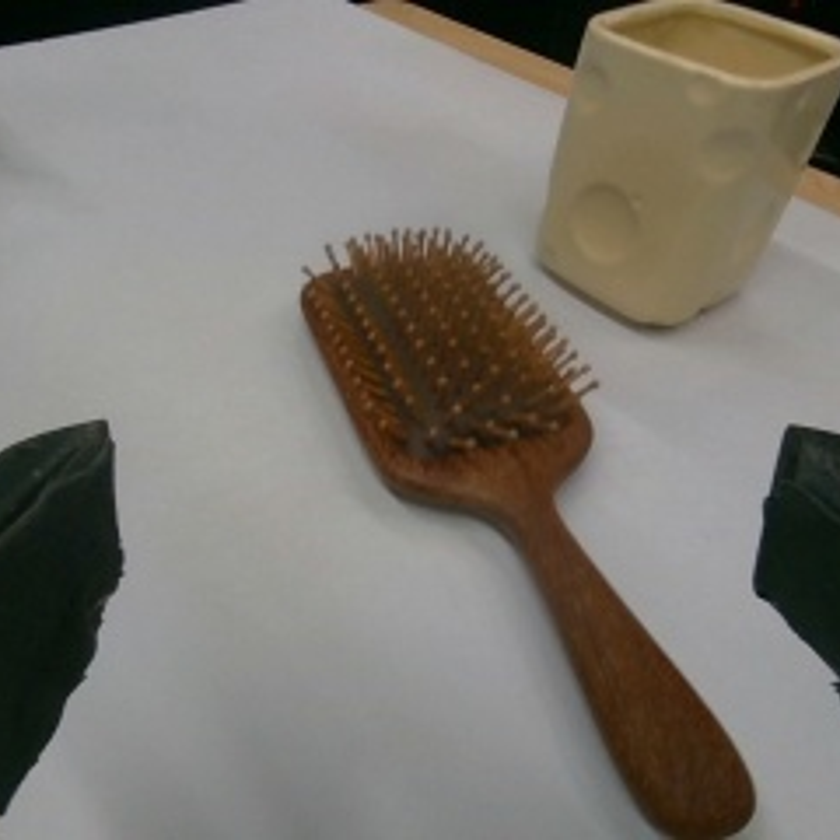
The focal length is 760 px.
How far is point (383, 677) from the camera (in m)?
0.212
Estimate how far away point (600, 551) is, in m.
0.247
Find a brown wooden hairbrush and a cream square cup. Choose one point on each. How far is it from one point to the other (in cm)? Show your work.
Brown wooden hairbrush: at (460, 397), depth ≈ 25.6 cm
Cream square cup: at (691, 159), depth ≈ 27.4 cm
Difference across the image ≈ 12.2 cm
Depth difference = 27.4 - 25.6 = 1.8 cm
Straight-line distance = sqrt(difference across the image^2 + depth difference^2) = sqrt(12.2^2 + 1.8^2) = 12.3 cm
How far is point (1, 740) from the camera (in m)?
0.067
